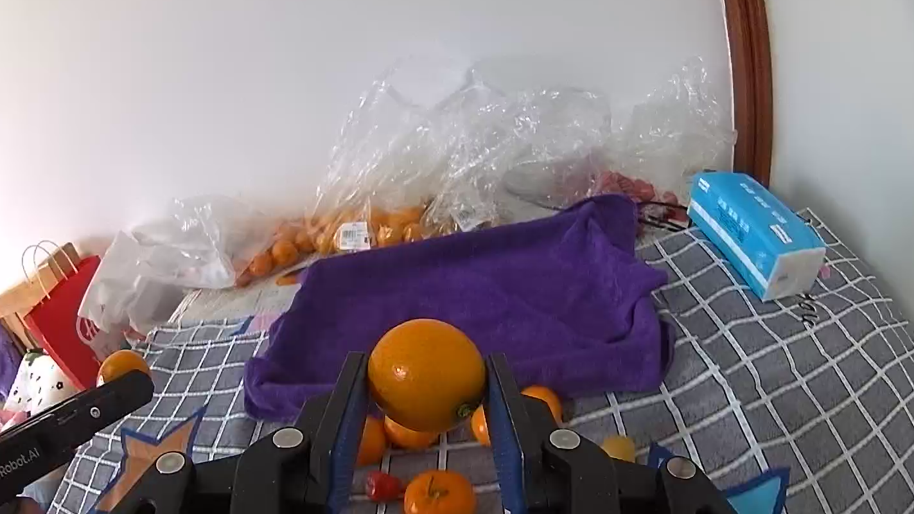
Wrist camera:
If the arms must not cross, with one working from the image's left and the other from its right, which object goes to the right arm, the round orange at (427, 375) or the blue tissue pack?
the blue tissue pack

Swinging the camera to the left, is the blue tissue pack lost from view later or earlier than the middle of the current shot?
earlier

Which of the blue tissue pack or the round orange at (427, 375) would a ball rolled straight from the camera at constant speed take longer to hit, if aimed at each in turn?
the blue tissue pack

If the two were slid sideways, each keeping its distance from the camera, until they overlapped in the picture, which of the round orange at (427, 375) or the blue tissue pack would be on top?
the round orange

